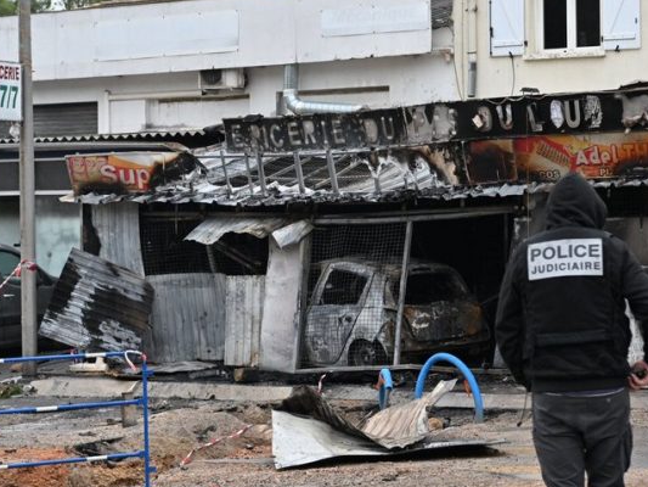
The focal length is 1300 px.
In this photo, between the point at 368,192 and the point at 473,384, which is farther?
the point at 368,192

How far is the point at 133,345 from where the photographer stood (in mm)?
16988

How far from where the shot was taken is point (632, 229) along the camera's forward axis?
49.3ft

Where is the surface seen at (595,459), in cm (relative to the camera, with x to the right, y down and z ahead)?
(129, 103, 615)

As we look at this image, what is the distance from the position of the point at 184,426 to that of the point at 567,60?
377 inches

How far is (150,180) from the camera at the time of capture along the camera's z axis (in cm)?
1711

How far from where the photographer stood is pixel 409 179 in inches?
615

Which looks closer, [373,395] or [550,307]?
[550,307]

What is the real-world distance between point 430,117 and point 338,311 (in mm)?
2626

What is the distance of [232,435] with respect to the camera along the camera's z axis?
1234 centimetres

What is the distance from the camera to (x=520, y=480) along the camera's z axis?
9.42m

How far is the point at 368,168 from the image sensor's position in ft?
53.4

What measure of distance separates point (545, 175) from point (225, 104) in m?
8.56

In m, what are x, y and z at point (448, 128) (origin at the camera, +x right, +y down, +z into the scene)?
(1.45, -1.35, 15.20)

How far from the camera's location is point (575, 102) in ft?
47.2

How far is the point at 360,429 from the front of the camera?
11309 mm

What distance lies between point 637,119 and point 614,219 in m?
1.47

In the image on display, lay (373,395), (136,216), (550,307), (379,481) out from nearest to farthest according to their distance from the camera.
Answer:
(550,307) → (379,481) → (373,395) → (136,216)

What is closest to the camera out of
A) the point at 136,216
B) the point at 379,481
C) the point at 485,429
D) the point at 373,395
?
the point at 379,481

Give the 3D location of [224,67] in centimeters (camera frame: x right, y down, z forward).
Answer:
(-165, -291, 2149)

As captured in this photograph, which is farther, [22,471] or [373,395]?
[373,395]

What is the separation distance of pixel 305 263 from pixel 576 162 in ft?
12.0

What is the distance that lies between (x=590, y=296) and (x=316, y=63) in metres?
15.4
